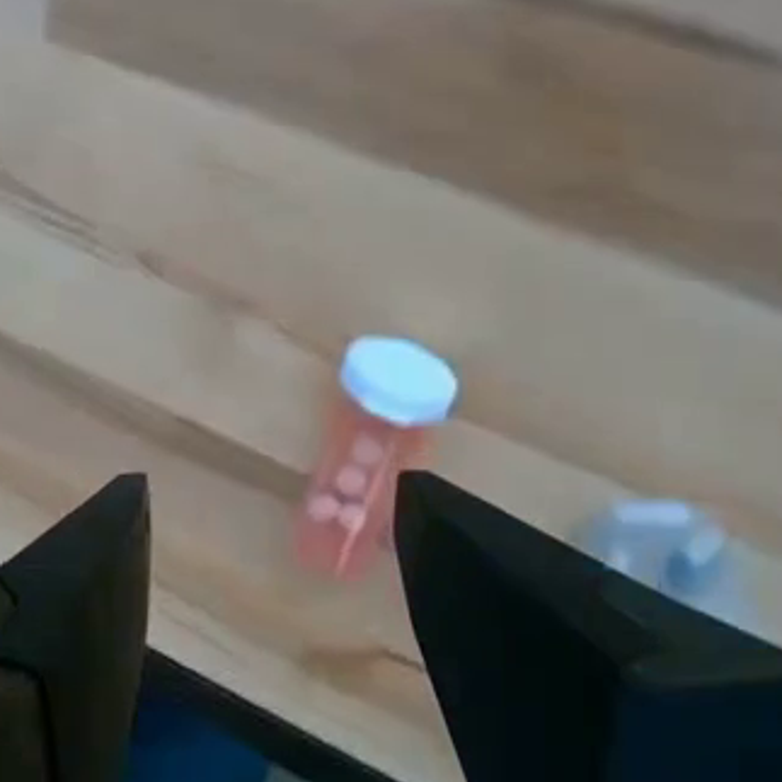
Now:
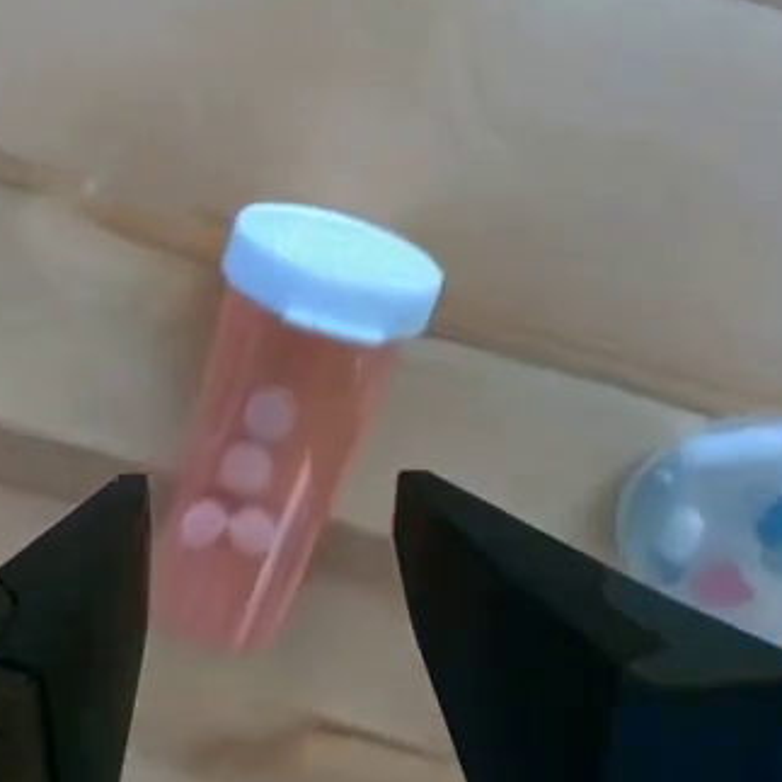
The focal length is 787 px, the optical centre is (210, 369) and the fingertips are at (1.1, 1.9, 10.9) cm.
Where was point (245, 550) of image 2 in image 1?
[345, 526]
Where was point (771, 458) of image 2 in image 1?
[672, 524]
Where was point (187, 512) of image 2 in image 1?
[314, 499]
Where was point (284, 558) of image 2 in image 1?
[366, 535]
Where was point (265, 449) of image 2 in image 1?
[362, 470]
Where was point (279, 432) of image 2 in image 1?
[370, 461]
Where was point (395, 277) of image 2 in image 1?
[420, 391]
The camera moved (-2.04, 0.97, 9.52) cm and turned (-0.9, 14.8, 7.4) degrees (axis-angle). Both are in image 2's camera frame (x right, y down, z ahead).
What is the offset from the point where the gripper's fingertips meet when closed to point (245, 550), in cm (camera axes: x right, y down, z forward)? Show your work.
Same point in image 1: (345, 526)
Lens distortion: small
With the camera's turn undone = (345, 526) rotated by (0.9, -14.8, -7.4) degrees = (159, 506)
Shift in x = 159 - 245 = -86 px
Pixels from centre = 159 - 210 = -51 px
Depth = (focal length * move right - pixels from centre * move ahead) / shift = (787 * (-2.04) - (-51) * 9.52) / (-86) = (-1605.48 - (-485.52)) / (-86) = -1119.96 / (-86) = 13.0 cm
Right of the camera = (x - centre x) * depth / focal length = (245 - 210) * 13.0 / 787 = 0.6 cm
Down from the camera = (y - centre y) * depth / focal length = (550 - 369) * 13.0 / 787 = 3.0 cm
From the fingertips = (right, down, depth) - fingertips = (0.6, 3.0, 13.0) - (1.1, 1.9, 10.9) = (-0.5, 1.1, 2.1) cm
If I closed now, would that point be between the fingertips? no
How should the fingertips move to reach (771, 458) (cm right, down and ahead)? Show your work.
Same point in image 1: (672, 524)
Lens distortion: small
With the camera's turn undone = (672, 524) rotated by (0.9, -14.8, -7.4) degrees = (443, 453)
Shift in x = 443 - 771 = -328 px
Pixels from centre = 443 - 210 = 233 px
Depth = (focal length * move right - pixels from centre * move ahead) / shift = (787 * (-2.04) - 233 * 9.52) / (-328) = (-1605.48 - 2218.16) / (-328) = -3823.64 / (-328) = 11.7 cm
Right of the camera = (x - centre x) * depth / focal length = (771 - 210) * 11.7 / 787 = 8.3 cm
Down from the camera = (y - centre y) * depth / focal length = (458 - 369) * 11.7 / 787 = 1.3 cm
From the fingertips = (right, down, depth) - fingertips = (8.3, 1.3, 11.7) - (1.1, 1.9, 10.9) = (7.2, -0.6, 0.8) cm
If I closed now, would that point be between the fingertips? no
